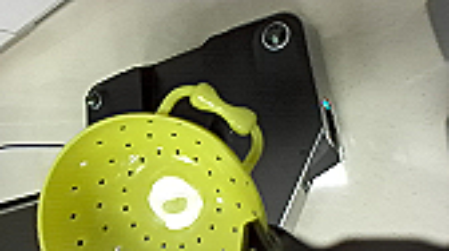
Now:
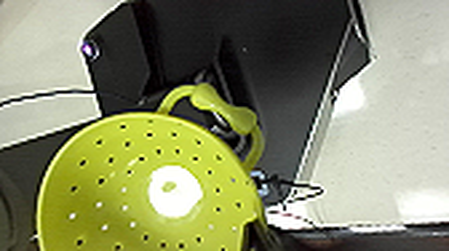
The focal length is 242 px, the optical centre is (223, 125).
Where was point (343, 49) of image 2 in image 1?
[316, 147]
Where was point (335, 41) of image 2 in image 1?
[308, 142]
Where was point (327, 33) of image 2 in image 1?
[303, 134]
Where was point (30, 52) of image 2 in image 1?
[35, 83]
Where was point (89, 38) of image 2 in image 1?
[94, 90]
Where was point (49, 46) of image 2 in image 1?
[55, 82]
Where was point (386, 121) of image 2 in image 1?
[356, 214]
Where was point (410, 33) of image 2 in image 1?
[379, 138]
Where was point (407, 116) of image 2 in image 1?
[375, 212]
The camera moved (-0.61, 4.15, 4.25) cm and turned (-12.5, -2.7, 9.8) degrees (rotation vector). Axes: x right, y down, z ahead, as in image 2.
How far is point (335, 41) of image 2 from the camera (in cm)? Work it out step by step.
Match in image 1: (308, 142)
Lens distortion: small
Corrected for the turn = (308, 142) rotated by (12.5, 2.7, -9.8) degrees = (320, 73)
Shift in y = 73 - 41 = 32 px
Pixels from centre = 73 - 125 = -52 px
Depth = (focal length × move down - pixels from centre × move ahead) / shift = (242 × 4.15 - (-52) × 4.25) / 32 = (1004.3 - (-221)) / 32 = 1225.3 / 32 = 38.3 cm
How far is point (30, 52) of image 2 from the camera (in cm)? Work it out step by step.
Match in image 1: (35, 83)
Lens distortion: small
Corrected for the turn = (35, 83) rotated by (12.5, 2.7, -9.8) degrees = (35, 62)
Shift in y = 62 - 52 = 10 px
Pixels from centre = 62 - 125 = -63 px
Depth = (focal length × move down - pixels from centre × move ahead) / shift = (242 × 4.15 - (-63) × 4.25) / 10 = (1004.3 - (-267.75)) / 10 = 1272.05 / 10 = 127.2 cm
